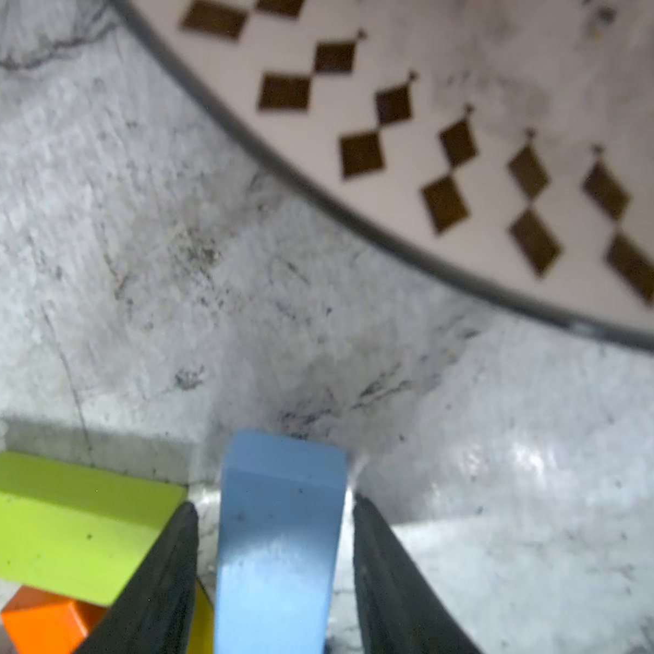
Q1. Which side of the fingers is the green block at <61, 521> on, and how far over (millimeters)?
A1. Approximately 56 mm left.

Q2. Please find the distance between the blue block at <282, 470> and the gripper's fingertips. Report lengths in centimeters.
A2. My estimate: 2.4 cm.

